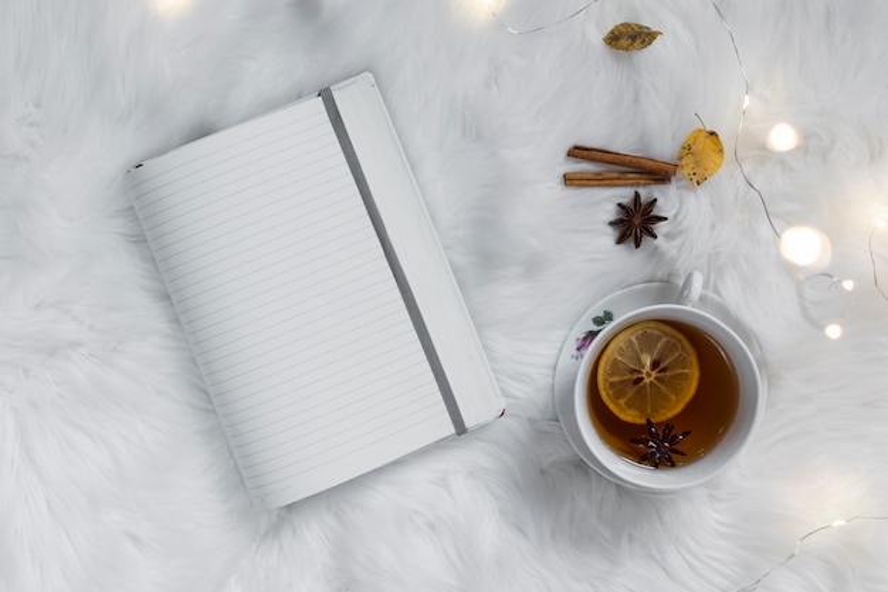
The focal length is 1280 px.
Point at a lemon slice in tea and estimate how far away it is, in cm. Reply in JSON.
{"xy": [647, 372], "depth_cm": 72.5}
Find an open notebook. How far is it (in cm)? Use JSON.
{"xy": [314, 291], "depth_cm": 73.1}
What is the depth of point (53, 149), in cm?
74.6
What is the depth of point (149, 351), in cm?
75.3
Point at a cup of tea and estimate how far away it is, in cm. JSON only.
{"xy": [664, 398], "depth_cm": 72.8}
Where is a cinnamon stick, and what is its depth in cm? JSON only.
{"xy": [624, 161], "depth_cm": 74.7}
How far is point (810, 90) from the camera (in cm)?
75.3
